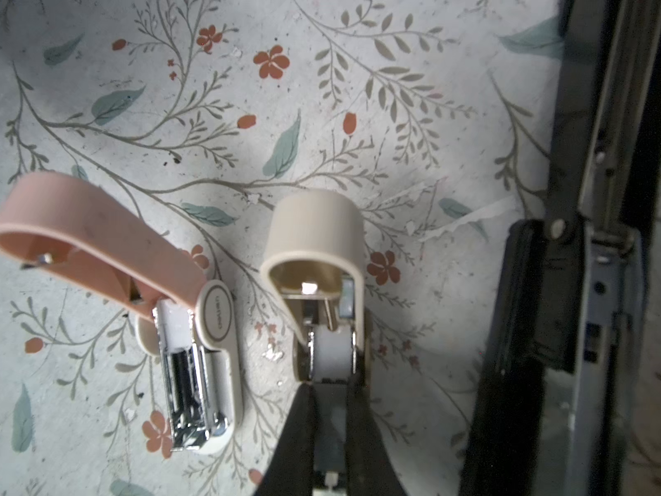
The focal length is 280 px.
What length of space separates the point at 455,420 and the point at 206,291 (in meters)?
0.109

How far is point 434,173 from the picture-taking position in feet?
0.390

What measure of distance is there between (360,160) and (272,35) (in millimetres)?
73

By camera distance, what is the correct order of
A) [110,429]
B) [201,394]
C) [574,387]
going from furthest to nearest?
[110,429] > [201,394] > [574,387]

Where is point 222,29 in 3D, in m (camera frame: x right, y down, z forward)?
(-0.053, -0.102, 0.136)

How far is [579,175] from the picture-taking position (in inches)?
3.45

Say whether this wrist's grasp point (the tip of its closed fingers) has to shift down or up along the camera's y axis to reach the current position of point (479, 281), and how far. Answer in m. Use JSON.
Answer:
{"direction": "up", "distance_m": 0.036}

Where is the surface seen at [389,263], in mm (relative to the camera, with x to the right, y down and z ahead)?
(25, 6, 119)

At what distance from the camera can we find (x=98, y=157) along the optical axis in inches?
5.56

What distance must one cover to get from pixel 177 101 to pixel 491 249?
6.29 inches

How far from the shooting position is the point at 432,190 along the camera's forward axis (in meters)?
0.119

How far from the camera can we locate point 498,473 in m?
0.098

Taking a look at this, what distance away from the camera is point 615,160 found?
85 millimetres

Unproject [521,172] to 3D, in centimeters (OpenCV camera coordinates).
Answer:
(7.9, -2.9, 11.4)

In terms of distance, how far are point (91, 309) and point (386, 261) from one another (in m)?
0.144

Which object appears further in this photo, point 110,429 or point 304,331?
point 110,429

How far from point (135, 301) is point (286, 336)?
0.058 m

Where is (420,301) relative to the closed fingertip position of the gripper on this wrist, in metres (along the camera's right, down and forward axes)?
(0.038, -0.027, 0.021)

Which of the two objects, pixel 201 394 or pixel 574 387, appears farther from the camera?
pixel 201 394

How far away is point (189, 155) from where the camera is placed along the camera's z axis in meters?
0.134

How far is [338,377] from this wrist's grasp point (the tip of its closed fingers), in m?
0.008

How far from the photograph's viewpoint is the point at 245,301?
0.416 ft

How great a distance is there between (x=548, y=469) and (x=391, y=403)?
2.02 inches

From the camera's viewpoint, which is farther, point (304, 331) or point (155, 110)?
point (155, 110)

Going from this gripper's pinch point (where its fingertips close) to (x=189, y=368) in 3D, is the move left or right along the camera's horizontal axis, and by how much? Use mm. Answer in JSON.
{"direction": "left", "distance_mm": 55}

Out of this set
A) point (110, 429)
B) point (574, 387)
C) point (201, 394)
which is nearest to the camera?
point (574, 387)

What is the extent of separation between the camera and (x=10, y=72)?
0.498 ft
